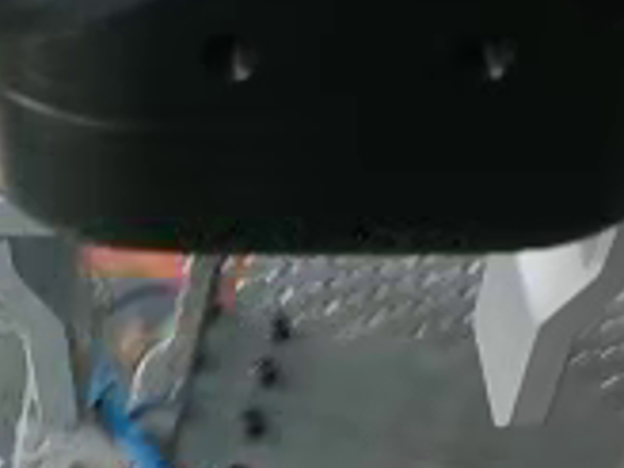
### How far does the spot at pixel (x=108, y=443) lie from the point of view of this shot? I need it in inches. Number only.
9.0

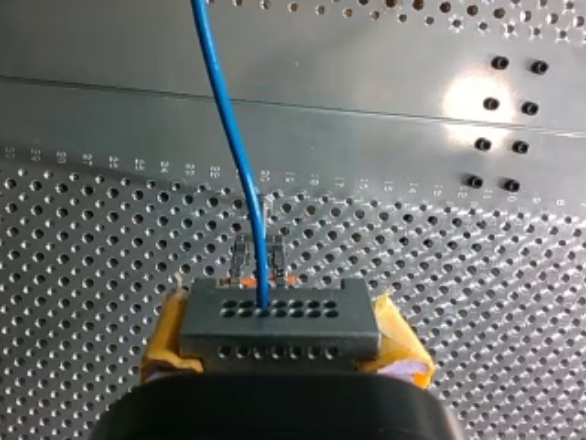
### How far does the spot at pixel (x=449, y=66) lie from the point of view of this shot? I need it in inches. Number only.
16.7

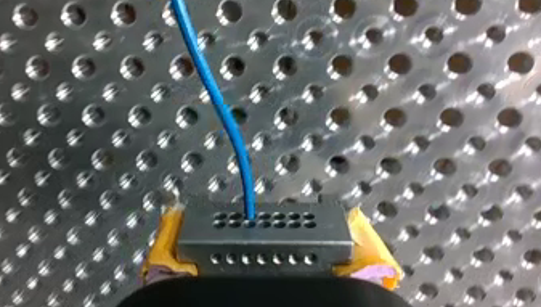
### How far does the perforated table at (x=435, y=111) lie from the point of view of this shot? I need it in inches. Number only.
7.1

